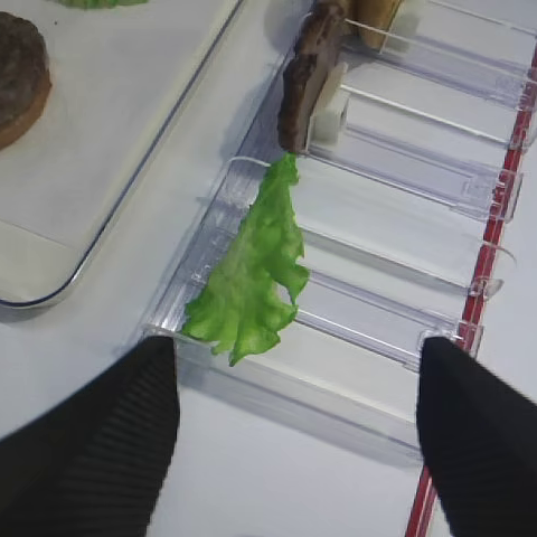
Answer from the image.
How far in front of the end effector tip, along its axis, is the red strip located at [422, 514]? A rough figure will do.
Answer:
4 in
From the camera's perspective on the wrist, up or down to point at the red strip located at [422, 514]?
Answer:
Down
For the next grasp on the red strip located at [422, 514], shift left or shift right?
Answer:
Right
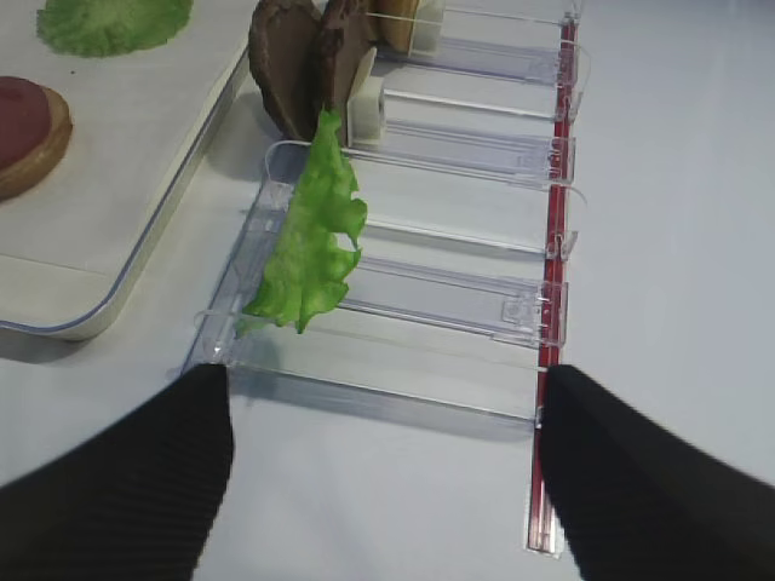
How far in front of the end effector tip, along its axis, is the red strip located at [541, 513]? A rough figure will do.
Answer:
4 in
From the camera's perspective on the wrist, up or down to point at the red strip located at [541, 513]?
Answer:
Down
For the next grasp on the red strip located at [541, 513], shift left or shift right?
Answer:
Right
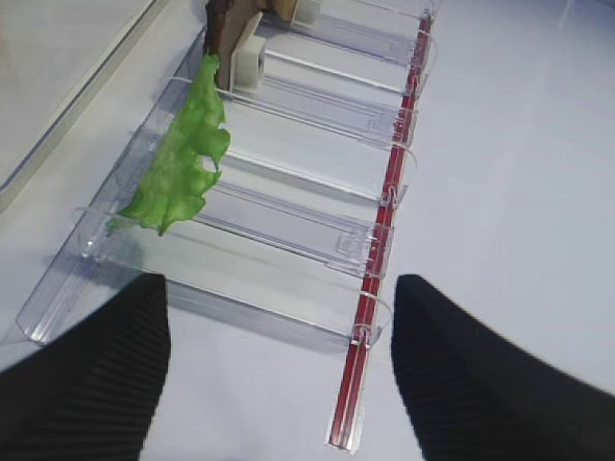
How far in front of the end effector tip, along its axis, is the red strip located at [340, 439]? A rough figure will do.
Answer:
4 in
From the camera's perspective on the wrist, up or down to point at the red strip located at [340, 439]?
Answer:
Down
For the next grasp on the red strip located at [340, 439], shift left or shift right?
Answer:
Right
